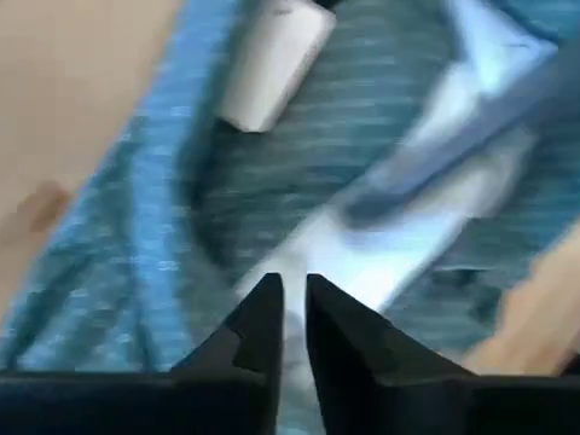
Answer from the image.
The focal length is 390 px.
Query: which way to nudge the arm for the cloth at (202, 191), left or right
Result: Left.
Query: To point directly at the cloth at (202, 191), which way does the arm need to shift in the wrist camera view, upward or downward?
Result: Up.
